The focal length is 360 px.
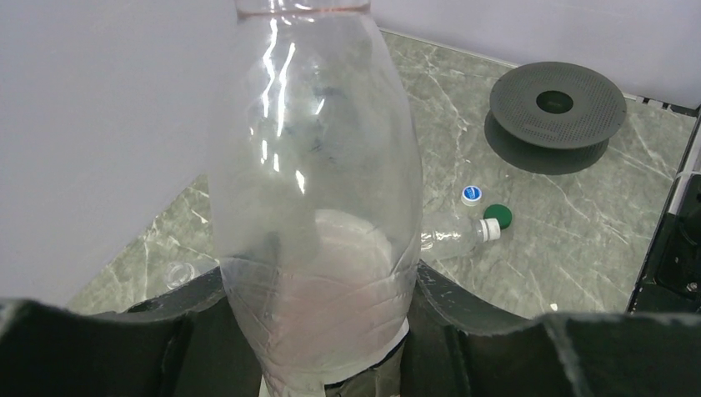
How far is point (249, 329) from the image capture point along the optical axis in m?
0.097

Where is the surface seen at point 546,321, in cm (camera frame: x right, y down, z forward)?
(2.1, 1.3, 3.9)

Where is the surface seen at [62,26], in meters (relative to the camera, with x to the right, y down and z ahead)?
(-0.364, -0.217, 0.449)

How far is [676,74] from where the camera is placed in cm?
62.3

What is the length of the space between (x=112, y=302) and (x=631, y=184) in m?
0.845

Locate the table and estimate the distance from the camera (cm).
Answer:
(580, 232), 52.2 cm

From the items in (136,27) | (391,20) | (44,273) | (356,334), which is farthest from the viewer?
(391,20)

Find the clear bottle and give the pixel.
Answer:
(317, 165)

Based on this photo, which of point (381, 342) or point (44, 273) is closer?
point (381, 342)

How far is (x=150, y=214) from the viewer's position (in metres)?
0.656

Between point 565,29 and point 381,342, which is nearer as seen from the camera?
point 381,342

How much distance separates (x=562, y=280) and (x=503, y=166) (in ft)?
0.671

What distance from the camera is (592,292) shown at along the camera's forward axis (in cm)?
47.4

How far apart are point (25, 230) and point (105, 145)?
161mm

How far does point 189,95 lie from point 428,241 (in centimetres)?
47.4

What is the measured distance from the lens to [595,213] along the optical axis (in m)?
0.533

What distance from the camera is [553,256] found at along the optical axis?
1.670ft

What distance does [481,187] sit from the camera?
1.933 feet

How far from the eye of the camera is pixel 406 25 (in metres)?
0.880
